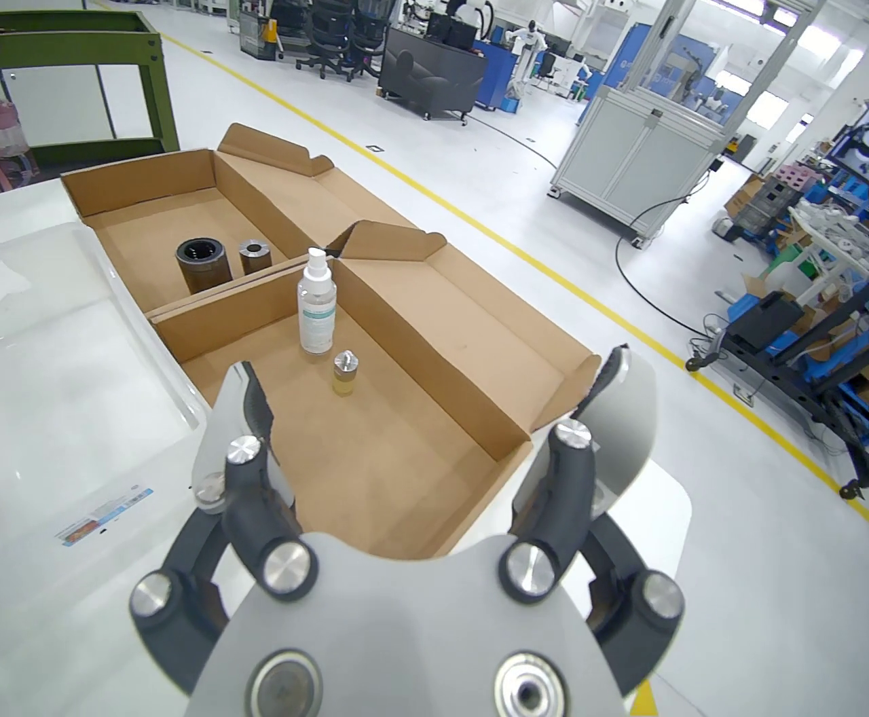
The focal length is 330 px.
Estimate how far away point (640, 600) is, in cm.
6.3
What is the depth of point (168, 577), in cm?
6.5
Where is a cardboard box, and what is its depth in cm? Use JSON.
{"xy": [396, 466], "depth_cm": 33.8}
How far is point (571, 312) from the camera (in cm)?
169.6
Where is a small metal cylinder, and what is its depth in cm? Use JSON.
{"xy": [204, 260], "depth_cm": 35.3}
